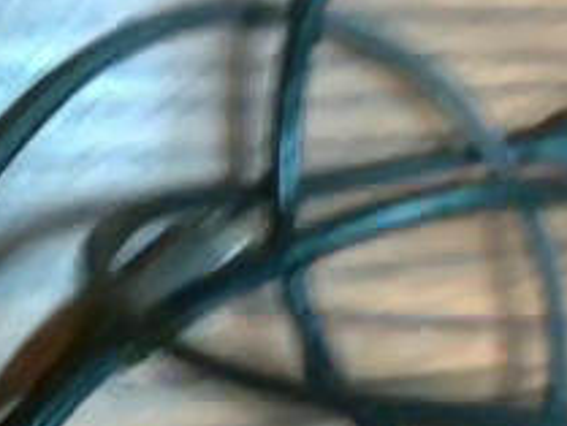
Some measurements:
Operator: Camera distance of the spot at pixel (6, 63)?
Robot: 0.126 metres.
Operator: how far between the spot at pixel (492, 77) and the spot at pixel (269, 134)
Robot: 0.047 metres.
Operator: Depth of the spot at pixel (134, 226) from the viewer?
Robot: 0.135 metres.
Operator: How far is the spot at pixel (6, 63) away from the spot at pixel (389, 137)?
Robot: 0.063 metres.
